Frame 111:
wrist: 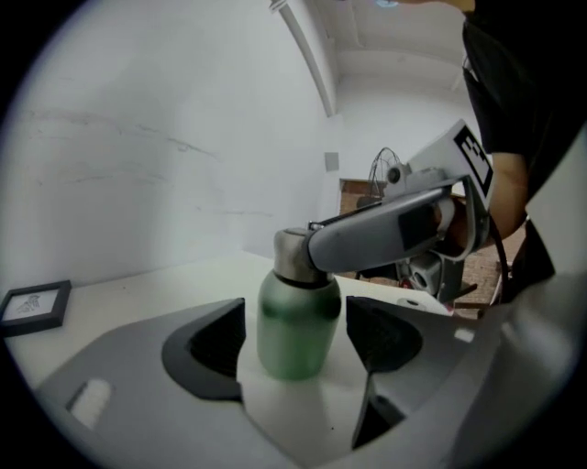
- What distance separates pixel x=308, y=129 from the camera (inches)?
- 34.0 in.
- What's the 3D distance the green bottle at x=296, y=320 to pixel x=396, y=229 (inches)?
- 3.0 in.
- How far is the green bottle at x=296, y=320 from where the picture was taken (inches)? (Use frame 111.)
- 3.0 in.
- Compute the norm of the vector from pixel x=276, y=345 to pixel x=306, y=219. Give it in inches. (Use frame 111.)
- 40.3 in.
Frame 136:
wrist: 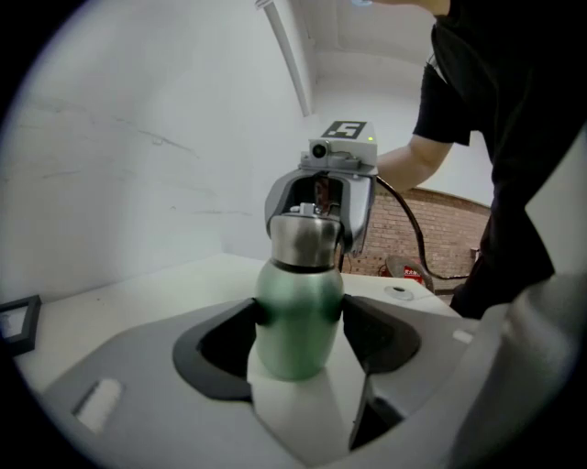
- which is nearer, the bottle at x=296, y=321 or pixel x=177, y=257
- The bottle at x=296, y=321.
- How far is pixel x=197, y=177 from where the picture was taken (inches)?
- 12.1 in.
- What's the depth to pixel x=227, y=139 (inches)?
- 15.2 in.
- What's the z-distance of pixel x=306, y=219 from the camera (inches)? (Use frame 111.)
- 42.4 in.
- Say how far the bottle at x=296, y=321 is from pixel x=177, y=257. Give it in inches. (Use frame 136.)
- 13.5 in.
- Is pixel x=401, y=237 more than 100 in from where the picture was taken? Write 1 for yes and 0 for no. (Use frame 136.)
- 0
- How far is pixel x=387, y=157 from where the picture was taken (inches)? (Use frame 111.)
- 47.7 in.
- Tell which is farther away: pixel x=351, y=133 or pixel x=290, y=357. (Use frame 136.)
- Pixel x=351, y=133.
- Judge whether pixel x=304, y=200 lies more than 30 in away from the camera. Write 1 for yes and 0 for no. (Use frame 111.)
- 1
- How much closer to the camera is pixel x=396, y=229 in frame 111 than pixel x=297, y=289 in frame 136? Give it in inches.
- 1.4 in.
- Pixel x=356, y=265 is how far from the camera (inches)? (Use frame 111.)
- 2.6 in.
